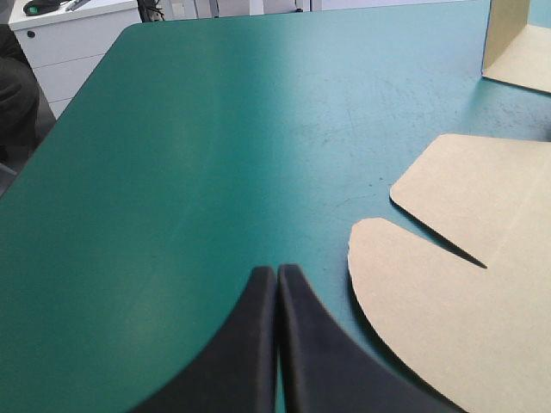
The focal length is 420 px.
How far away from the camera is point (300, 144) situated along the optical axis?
45.6cm

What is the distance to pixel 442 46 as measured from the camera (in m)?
0.595

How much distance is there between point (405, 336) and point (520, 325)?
7.6 centimetres

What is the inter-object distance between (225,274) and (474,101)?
13.85 inches

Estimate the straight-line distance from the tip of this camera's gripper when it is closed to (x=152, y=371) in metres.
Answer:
0.202

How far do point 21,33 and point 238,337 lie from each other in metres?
1.700

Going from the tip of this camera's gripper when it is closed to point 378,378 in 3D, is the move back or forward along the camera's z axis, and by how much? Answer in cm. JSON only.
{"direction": "back", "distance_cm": 5.4}

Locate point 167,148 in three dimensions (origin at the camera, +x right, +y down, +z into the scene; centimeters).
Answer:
(-11.5, -4.1, 46.7)

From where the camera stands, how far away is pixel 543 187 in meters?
0.380

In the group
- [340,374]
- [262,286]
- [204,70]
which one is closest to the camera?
[340,374]

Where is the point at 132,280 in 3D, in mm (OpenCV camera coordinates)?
(-110, 75, 337)

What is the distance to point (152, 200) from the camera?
406 mm

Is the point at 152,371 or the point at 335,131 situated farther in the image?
the point at 335,131

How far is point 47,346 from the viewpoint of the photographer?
0.301 meters

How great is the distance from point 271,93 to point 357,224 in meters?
0.243

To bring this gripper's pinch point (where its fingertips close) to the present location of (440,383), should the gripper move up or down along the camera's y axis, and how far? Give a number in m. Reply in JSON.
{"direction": "down", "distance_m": 0.089}

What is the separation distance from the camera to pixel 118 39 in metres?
0.707

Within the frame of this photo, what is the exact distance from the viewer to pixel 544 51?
22.08 inches

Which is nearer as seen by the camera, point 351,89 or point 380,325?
point 380,325

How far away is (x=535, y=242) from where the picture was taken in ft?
1.100

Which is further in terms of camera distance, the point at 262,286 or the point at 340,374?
the point at 262,286

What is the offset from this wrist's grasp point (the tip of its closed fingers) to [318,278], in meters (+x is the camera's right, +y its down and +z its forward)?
(0.034, 0.040, 0.205)

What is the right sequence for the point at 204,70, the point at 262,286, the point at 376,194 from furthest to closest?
the point at 204,70
the point at 376,194
the point at 262,286

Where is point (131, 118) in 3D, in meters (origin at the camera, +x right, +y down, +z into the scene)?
(-0.171, -0.082, 0.521)

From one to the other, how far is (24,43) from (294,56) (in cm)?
127.0

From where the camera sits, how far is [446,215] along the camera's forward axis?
1.192 feet

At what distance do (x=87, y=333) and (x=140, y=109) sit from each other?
0.999 ft
